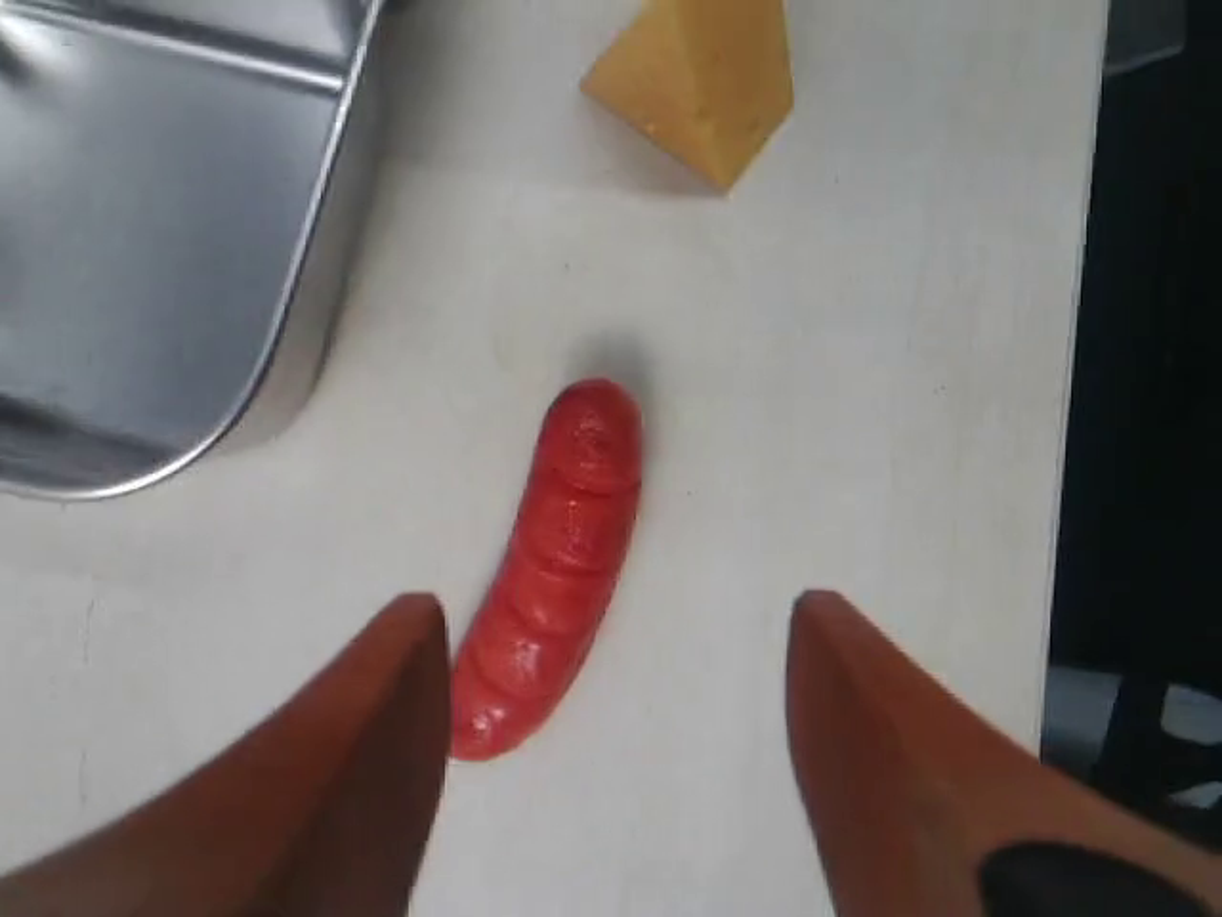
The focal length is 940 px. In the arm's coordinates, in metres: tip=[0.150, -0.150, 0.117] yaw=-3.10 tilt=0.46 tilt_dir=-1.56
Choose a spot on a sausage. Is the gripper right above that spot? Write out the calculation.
Sausage: at (527, 640)
Going straight down, the gripper lands at: (610, 595)
Offset right in the image: about -0.019 m
Offset up in the image: about -0.009 m
Image right, in the arm's axes = (cos(yaw), sin(yaw)) = (cos(-3.10), sin(-3.10)) = (-0.999, -0.042)
Image up, in the arm's axes = (-sin(yaw), cos(yaw)) = (0.042, -0.999)
Move = offset right * image right + offset up * image up = -0.019 * (-0.999, -0.042) + (-0.009) * (0.042, -0.999) = (0.019, 0.010) m
Target = tip + move = (0.150, -0.150) + (0.019, 0.010) = (0.169, -0.140) m
Length of the move = sqrt(0.019^2 + 0.010^2) = 0.021 m
Lined up (within 0.02 m)? 0.021 >= 0.02, so no
